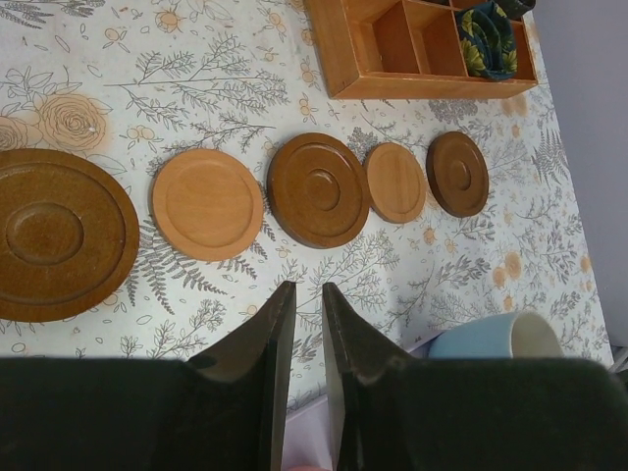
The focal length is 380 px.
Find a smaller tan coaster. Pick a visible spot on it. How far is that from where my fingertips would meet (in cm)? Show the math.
Where the fingertips would meet: pixel (307, 288), depth ≈ 14.9 cm
Smaller tan coaster: pixel (395, 177), depth ≈ 41.7 cm
Ahead = object depth − fingertip depth = 41.7 − 14.9 = 26.8 cm
Right of the fingertips ≈ 9.0 cm
Down from the fingertips ≈ -8.8 cm
Straight-line distance = √(ahead² + right² + down²) = √(26.8² + 9.0² + (-8.8)²) = 29.6 cm
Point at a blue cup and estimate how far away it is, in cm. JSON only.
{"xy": [506, 334], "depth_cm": 32.7}
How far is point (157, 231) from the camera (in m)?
0.282
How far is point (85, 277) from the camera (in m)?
0.246
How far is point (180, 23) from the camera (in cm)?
31.0
